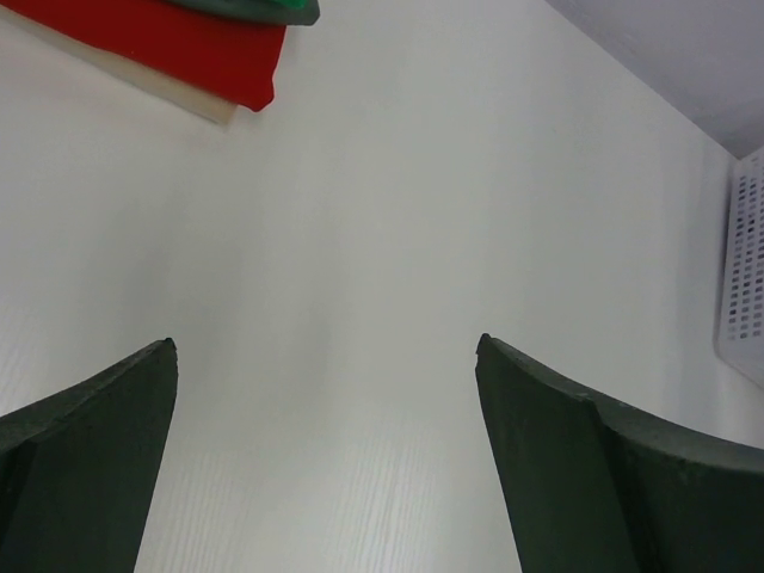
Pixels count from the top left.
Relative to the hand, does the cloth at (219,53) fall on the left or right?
Left
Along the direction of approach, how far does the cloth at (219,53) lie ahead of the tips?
20.5 centimeters
